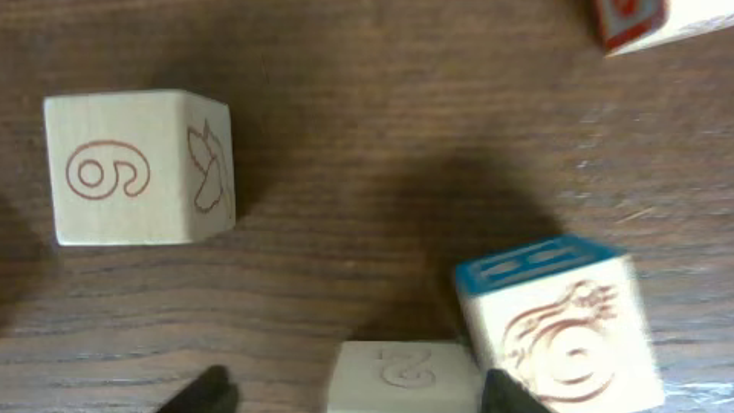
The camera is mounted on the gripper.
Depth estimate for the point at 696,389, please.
0.125 m or so.
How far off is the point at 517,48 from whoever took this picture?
0.122 m, roughly.
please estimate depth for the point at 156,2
0.127 m or so.
